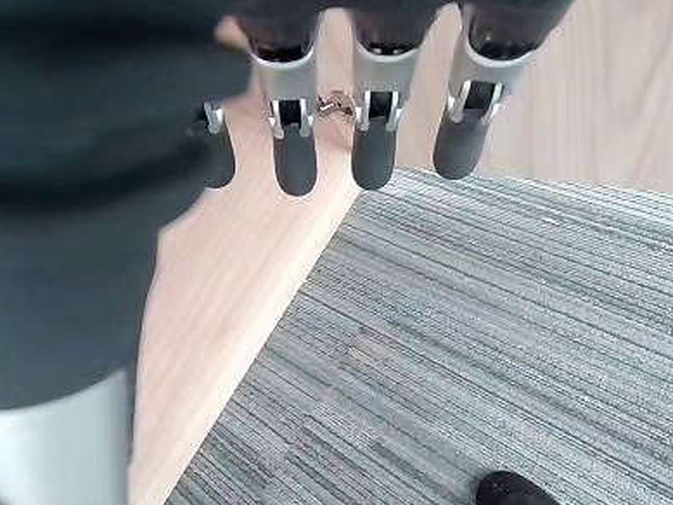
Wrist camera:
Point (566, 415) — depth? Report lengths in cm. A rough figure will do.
53cm
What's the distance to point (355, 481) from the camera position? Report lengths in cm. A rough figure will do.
55cm
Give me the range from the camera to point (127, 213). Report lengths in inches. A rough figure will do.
2in
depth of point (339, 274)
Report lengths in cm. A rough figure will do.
63cm
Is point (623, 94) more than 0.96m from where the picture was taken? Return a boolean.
false
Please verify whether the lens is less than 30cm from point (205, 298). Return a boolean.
false
